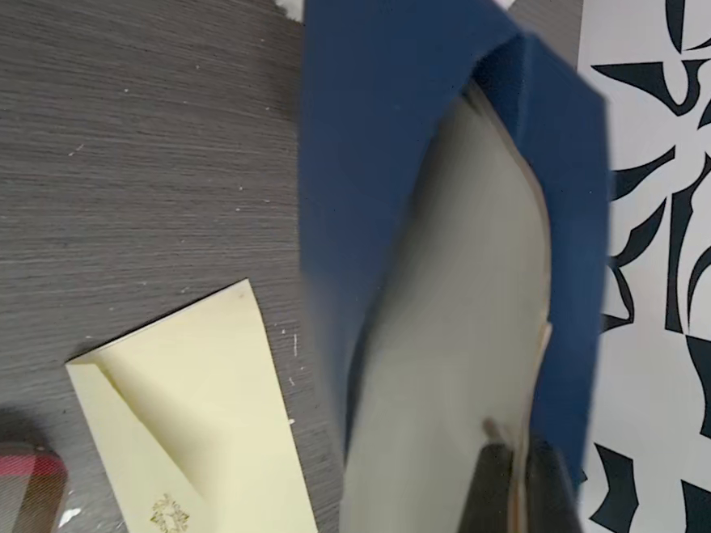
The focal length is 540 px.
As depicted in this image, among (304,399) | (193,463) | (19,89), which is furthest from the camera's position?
(304,399)

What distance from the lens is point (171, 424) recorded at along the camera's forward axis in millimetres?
426

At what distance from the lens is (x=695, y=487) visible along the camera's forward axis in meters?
0.617

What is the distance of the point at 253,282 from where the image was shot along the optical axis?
1.456 ft

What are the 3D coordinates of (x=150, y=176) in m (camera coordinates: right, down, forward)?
(-0.123, -0.057, 0.390)

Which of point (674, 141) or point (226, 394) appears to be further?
point (674, 141)

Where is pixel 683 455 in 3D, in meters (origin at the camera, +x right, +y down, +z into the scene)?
(0.400, 0.221, 0.626)

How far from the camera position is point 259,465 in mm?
471

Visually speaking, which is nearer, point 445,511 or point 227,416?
point 445,511

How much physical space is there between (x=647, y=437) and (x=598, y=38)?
0.514 metres

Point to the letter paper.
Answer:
(448, 290)

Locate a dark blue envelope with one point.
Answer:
[390,54]

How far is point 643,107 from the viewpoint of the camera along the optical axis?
2.096 feet

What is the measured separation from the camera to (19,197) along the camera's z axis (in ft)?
1.168

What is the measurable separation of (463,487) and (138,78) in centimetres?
34.1

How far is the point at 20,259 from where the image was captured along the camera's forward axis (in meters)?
0.362

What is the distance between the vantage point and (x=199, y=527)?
41.7 centimetres

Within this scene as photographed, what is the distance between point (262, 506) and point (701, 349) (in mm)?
496

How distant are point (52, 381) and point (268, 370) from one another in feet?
0.428
